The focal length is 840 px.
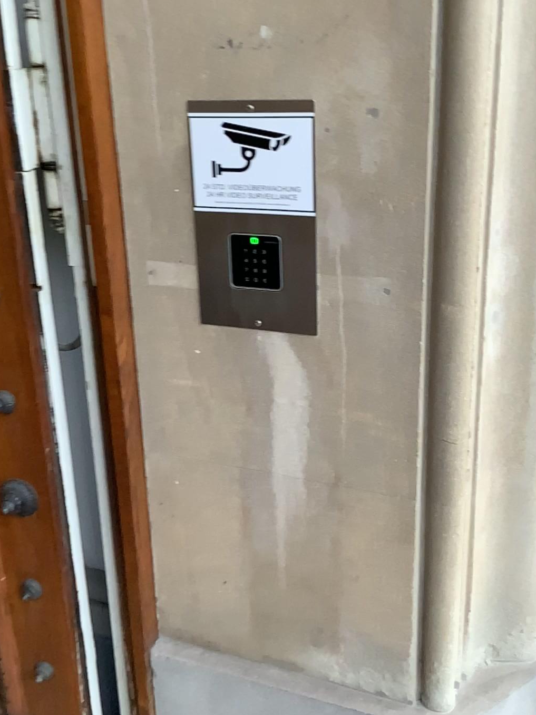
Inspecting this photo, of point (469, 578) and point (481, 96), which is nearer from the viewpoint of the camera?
point (481, 96)

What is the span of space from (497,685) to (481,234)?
822 millimetres

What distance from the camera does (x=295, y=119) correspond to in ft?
3.87

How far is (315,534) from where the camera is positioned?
142 centimetres

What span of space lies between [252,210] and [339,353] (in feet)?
0.83

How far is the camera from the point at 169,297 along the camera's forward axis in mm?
1371

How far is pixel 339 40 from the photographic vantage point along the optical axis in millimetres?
1118

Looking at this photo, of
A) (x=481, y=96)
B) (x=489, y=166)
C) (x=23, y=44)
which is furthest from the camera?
(x=23, y=44)

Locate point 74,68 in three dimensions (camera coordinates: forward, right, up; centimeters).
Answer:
(124, -29, 43)

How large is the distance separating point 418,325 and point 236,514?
49 cm

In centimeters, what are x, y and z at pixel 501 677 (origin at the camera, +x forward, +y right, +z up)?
(152, 41, -56)

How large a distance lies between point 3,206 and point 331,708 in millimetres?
1019

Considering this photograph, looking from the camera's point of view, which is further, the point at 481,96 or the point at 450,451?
the point at 450,451

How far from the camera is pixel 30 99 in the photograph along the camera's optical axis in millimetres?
1350

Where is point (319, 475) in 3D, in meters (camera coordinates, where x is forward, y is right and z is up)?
(1.38, 0.08, -0.19)

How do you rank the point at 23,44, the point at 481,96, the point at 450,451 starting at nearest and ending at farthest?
the point at 481,96 → the point at 450,451 → the point at 23,44

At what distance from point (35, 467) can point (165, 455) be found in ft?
0.77

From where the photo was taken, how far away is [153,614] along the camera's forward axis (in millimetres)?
1638

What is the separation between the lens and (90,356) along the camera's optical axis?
1.45m

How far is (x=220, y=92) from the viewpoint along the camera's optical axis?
1.21m

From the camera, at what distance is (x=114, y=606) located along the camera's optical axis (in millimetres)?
1776

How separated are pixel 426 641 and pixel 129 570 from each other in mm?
557
